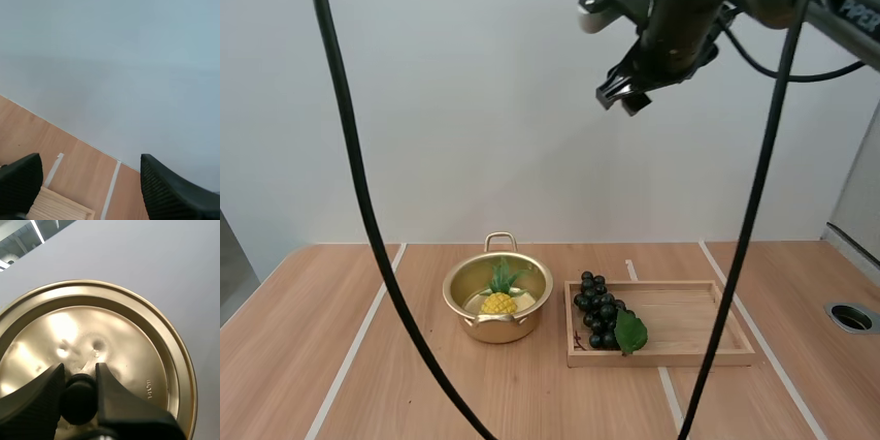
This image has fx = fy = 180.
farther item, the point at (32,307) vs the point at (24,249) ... The point at (24,249).
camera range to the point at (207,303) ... 49.6 cm.
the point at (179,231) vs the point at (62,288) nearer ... The point at (62,288).
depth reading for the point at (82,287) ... 16.4 cm.
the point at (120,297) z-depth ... 16.6 cm.
